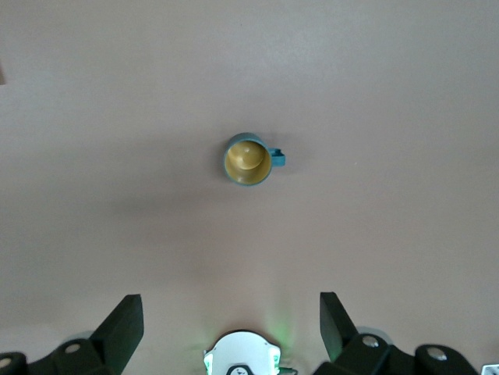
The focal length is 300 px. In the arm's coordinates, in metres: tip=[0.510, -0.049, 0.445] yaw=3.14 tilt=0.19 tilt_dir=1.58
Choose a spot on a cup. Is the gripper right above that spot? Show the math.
Cup: pixel (250, 160)
Where the gripper would land: (242, 151)
Error right in the picture ≈ 0.016 m
Error up in the picture ≈ -0.019 m
Picture right, in the arm's axes = (cos(yaw), sin(yaw)) = (cos(3.14), sin(3.14)) = (-1.000, 0.002)
Picture up, in the arm's axes = (-sin(yaw), cos(yaw)) = (-0.002, -1.000)
Move = error right · picture right + error up · picture up = 0.016 · (-1.000, 0.002) + (-0.019) · (-0.002, -1.000) = (-0.016, 0.019) m
Goal = tip + move = (0.510, -0.049) + (-0.016, 0.019) = (0.494, -0.030) m
Distance to move = √((-0.016)² + 0.019²) = 0.025 m
Lined up (within 0.02 m)? 0.025 ≥ 0.02, so no
